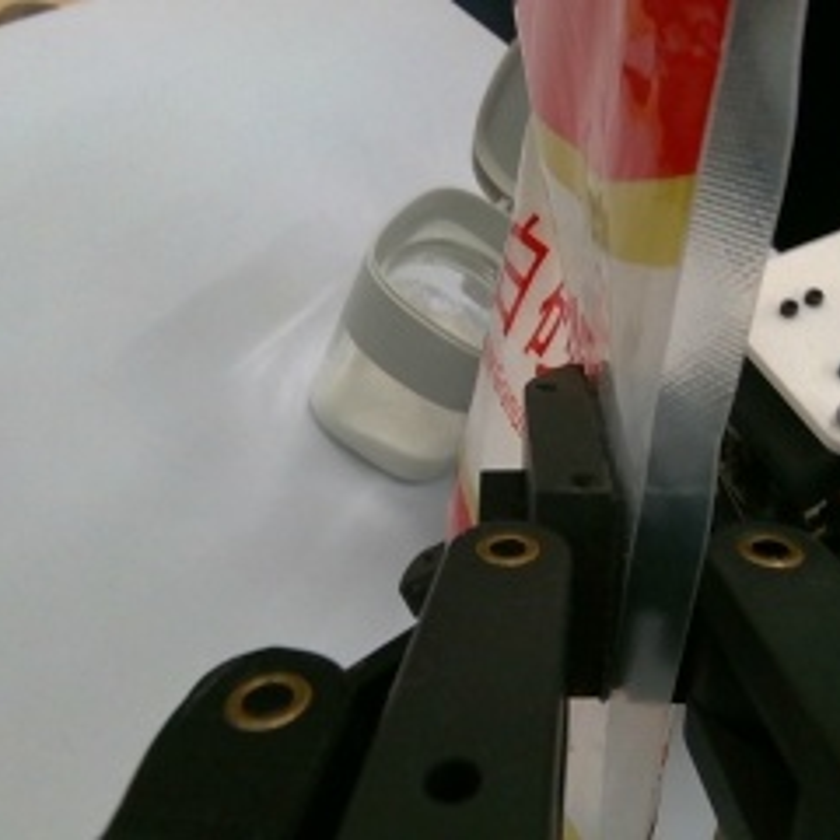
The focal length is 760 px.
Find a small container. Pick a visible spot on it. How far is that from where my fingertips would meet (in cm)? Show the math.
Where the fingertips would meet: pixel (582, 433), depth ≈ 11.2 cm
Small container: pixel (397, 372), depth ≈ 28.6 cm
Ahead = object depth − fingertip depth = 28.6 − 11.2 = 17.4 cm
Right of the fingertips ≈ -5.4 cm
Down from the fingertips ≈ -2.0 cm
Distance = √(ahead² + right² + down²) = √(17.4² + (-5.4)² + (-2.0)²) = 18.3 cm
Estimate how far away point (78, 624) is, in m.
0.265
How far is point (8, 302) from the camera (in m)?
0.312
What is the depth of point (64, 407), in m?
0.300
